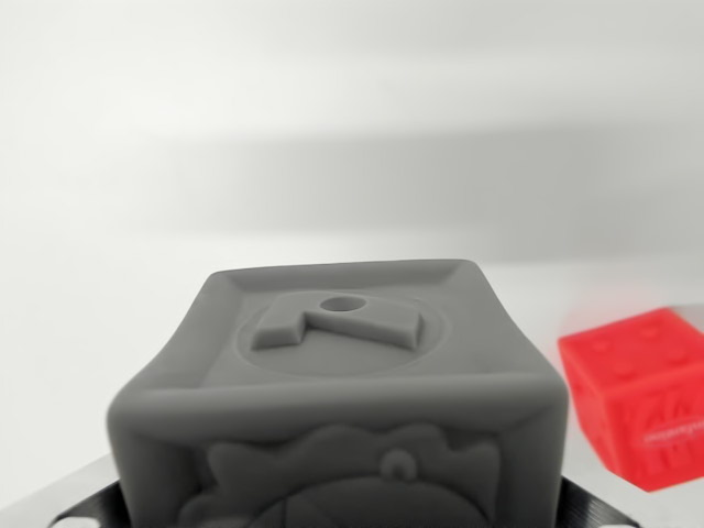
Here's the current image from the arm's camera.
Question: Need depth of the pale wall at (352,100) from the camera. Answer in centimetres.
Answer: 24.5 cm

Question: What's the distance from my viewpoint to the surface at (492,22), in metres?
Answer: 0.235 m

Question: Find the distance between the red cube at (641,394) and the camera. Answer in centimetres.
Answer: 22.5 cm

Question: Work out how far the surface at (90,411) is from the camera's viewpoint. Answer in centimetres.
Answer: 29.1 cm

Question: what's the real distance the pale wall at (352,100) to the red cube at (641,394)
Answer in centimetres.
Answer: 17.1 cm

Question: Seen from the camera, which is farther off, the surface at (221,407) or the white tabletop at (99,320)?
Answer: the white tabletop at (99,320)

